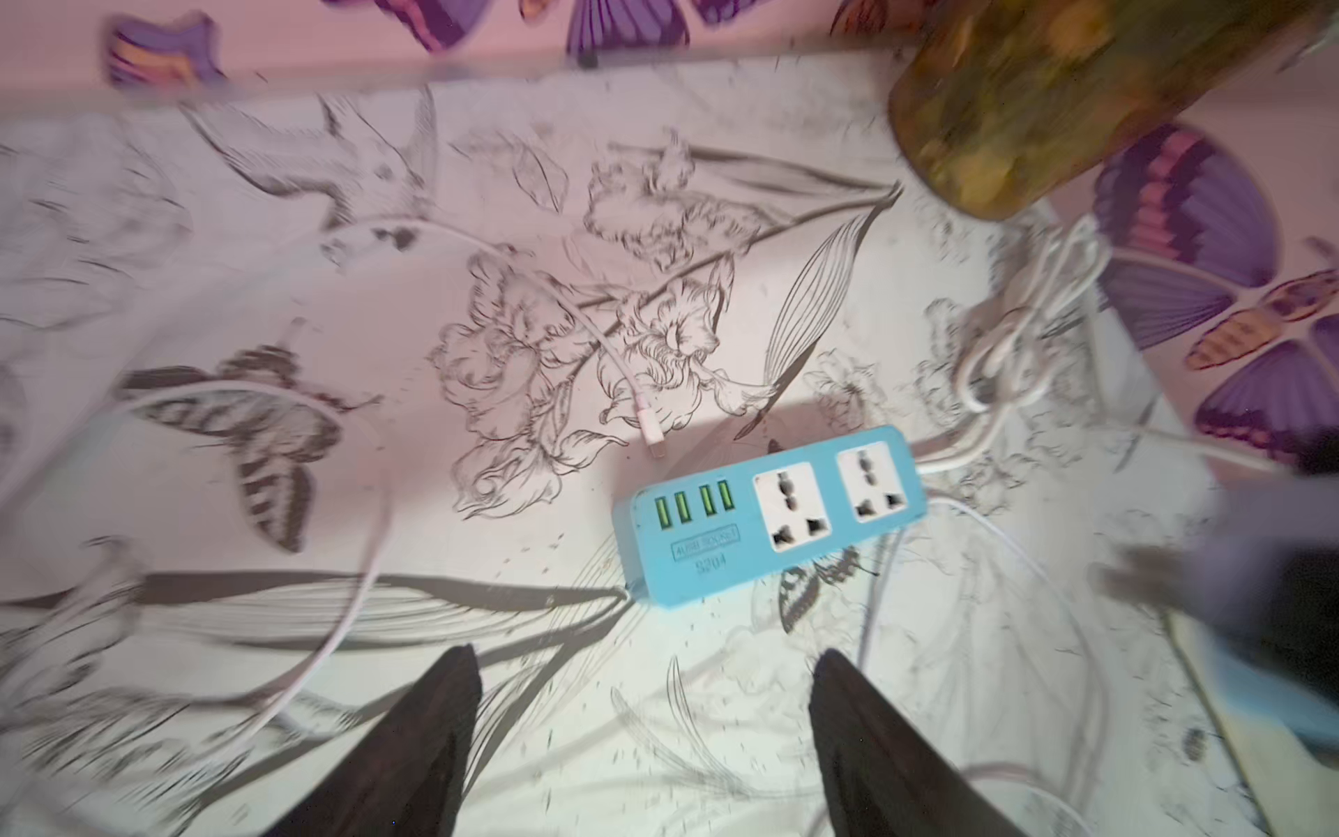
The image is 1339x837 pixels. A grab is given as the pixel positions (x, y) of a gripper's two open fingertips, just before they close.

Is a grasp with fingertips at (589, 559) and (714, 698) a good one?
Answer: No

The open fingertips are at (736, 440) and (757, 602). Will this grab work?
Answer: Yes

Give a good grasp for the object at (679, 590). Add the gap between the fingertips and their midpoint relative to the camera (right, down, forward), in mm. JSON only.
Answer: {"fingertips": [[748, 442], [789, 585]], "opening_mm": 70, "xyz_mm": [61, 49, 242]}

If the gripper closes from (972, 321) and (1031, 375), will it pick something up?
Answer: Yes

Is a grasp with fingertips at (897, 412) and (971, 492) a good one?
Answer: No

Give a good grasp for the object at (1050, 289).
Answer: [[1000, 275], [1066, 318]]

